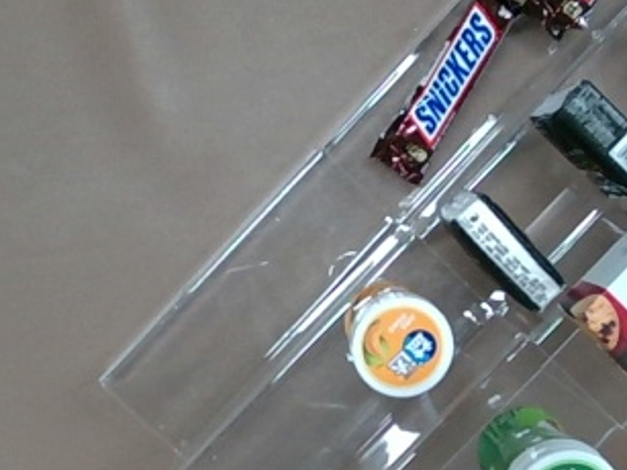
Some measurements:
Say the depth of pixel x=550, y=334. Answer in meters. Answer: ~0.523 meters
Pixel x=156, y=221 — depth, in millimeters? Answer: ~578 millimeters
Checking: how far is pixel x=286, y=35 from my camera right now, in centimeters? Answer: ~57.5 centimeters
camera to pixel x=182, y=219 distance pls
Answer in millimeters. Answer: ~578 millimeters
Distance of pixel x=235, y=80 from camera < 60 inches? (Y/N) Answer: Y
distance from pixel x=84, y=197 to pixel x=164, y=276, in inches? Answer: ~3.1 inches
